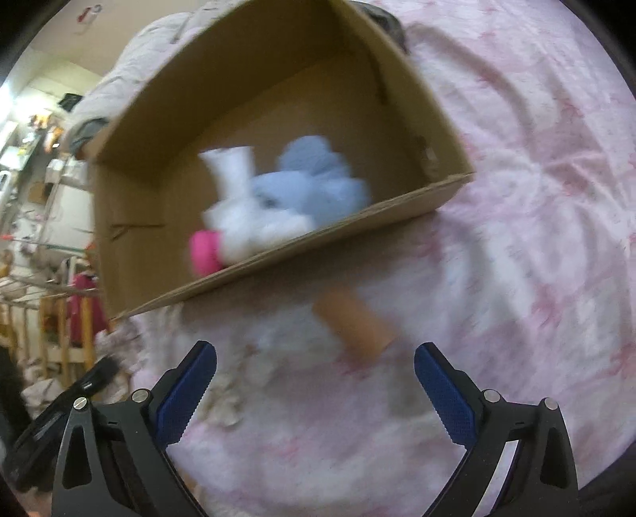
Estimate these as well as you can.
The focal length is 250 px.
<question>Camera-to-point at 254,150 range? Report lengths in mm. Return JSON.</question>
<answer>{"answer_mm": 203}</answer>
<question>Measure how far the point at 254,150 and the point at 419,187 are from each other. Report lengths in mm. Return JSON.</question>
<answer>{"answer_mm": 150}</answer>
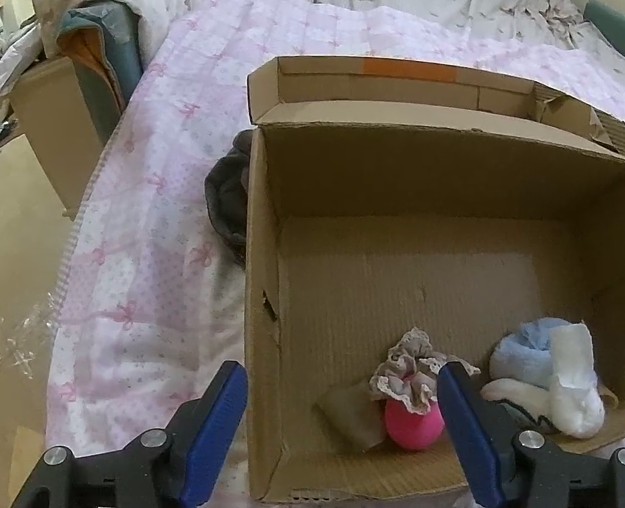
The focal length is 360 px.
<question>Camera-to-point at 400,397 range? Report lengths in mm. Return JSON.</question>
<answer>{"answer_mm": 185}</answer>
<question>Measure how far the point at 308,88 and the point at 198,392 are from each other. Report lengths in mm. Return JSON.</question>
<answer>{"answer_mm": 292}</answer>
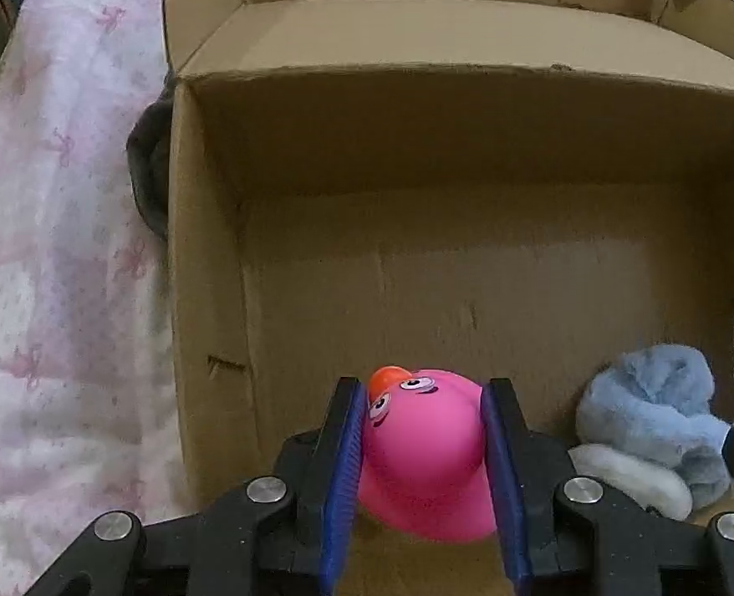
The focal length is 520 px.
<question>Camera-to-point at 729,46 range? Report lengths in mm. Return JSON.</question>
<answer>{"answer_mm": 219}</answer>
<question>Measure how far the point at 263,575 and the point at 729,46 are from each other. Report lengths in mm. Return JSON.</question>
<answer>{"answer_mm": 330}</answer>
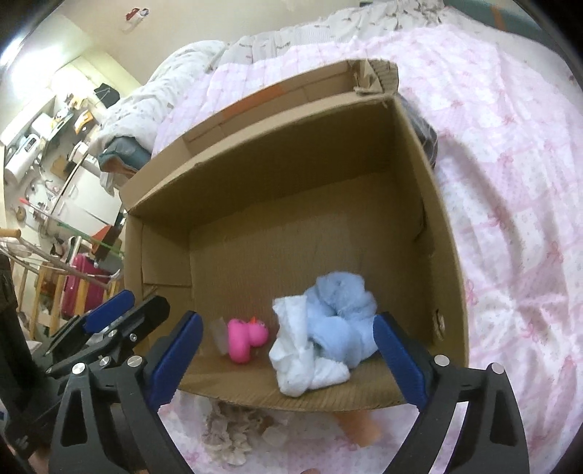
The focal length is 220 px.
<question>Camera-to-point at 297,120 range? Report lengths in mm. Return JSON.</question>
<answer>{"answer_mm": 134}</answer>
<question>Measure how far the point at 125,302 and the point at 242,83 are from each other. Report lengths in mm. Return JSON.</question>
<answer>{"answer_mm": 702}</answer>
